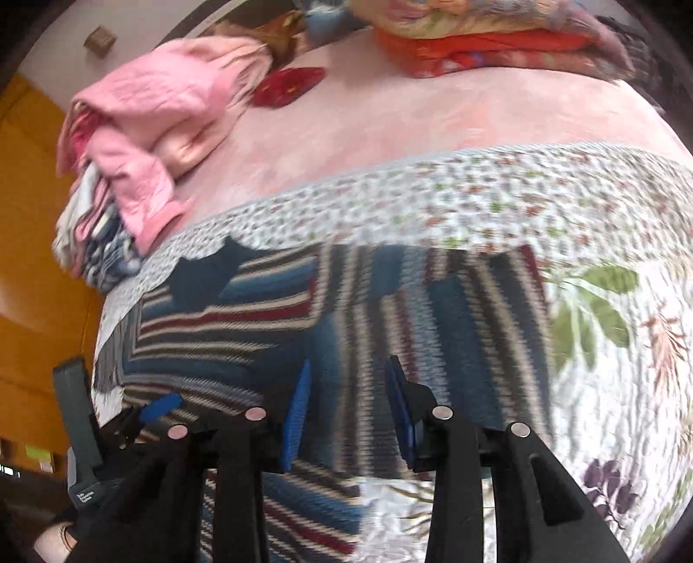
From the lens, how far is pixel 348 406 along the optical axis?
0.193 metres

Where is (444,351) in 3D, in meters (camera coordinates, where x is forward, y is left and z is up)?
(0.180, -0.070, -0.042)

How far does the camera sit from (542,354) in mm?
149

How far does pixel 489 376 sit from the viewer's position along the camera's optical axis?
15.9cm

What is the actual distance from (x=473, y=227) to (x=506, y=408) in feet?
0.501

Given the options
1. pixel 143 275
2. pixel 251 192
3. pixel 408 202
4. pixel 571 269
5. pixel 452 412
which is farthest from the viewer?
pixel 143 275

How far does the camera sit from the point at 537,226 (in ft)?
0.601

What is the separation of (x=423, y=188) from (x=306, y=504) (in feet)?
1.058

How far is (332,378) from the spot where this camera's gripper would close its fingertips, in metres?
0.086

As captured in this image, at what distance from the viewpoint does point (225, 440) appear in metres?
0.063

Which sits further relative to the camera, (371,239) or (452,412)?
(371,239)

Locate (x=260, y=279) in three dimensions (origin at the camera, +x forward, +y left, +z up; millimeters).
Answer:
(288, 98, 17)

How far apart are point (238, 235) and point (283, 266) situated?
0.415 ft

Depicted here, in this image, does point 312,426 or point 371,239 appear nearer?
point 312,426

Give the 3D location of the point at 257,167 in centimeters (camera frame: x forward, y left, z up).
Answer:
(42.5, 16.3, 23.0)

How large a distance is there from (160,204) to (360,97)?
473mm

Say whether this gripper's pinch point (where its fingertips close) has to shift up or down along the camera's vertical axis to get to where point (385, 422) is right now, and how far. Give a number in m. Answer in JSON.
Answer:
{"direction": "down", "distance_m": 0.056}

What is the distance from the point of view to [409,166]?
0.271 m

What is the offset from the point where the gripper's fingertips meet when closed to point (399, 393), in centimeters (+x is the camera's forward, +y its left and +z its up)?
(-3.8, -1.8, 0.0)

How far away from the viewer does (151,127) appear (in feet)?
1.330

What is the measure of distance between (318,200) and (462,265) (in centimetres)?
19.3

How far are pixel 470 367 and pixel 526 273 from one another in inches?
3.45

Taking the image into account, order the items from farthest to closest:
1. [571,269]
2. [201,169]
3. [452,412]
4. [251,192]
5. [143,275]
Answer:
[201,169] > [143,275] > [251,192] > [571,269] > [452,412]

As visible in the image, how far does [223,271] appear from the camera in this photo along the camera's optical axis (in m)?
0.321

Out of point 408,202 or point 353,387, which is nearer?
point 353,387

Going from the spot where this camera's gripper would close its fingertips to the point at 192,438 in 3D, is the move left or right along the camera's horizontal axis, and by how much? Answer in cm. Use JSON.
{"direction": "left", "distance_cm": 4.9}

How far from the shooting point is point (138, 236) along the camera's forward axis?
456 millimetres
